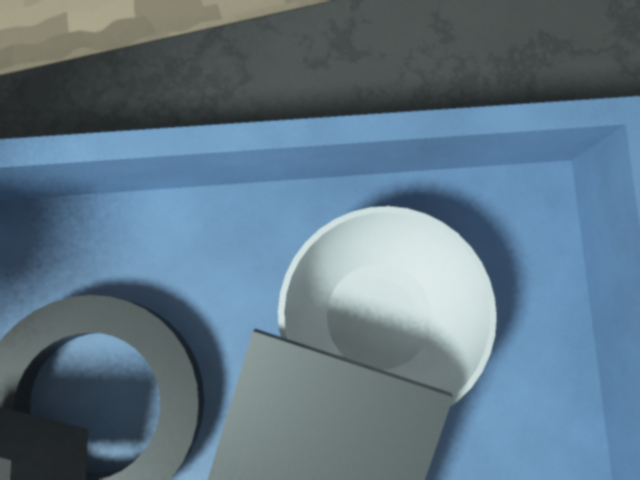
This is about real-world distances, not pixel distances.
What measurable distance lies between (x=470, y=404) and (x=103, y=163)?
0.236 metres

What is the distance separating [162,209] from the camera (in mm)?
417

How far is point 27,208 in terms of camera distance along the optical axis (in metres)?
0.415

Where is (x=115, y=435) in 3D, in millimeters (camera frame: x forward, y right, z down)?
(399, -113, 108)

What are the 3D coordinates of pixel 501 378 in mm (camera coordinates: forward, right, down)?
(409, 102, 78)

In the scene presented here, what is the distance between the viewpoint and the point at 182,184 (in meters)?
0.411

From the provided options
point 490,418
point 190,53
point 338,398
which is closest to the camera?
point 338,398

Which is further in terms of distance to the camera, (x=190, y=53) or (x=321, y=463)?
(x=190, y=53)

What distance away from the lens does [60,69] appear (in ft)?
1.411

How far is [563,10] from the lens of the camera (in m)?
0.443

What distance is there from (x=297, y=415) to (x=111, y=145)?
0.159 metres

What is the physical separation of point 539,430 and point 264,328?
16.4 centimetres

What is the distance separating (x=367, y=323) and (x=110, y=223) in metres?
0.157

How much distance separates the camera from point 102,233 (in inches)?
16.31

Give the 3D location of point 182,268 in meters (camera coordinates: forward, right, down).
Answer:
(0.413, -0.078, 0.016)

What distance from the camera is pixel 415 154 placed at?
0.383 meters

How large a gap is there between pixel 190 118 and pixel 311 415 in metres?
0.188

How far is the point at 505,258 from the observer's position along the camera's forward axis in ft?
1.372

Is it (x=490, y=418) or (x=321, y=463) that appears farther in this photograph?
(x=490, y=418)

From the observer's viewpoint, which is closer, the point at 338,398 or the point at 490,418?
the point at 338,398

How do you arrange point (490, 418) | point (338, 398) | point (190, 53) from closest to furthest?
1. point (338, 398)
2. point (490, 418)
3. point (190, 53)

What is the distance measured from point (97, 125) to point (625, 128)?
0.950 ft

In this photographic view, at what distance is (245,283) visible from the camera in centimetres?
41.2
